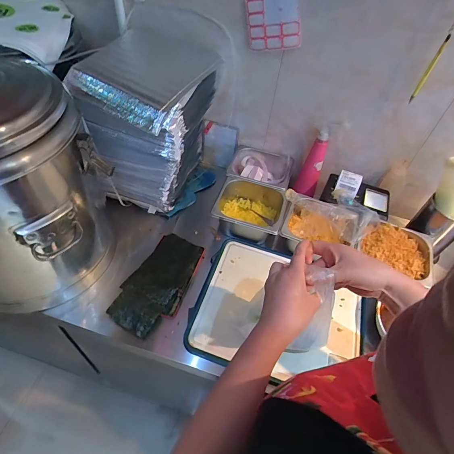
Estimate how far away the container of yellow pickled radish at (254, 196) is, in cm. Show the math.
Edge pixels: (215, 201), (283, 220)
Physical size ≈ 18.8 cm
Size in pixels = √((283 − 215)² + (220 − 201)²) = 71 px
Focal length ≈ 310 px
Distance from the camera = focal length × physical size / size in pixels = 310 × 18.8 / 71 = 82.1 cm
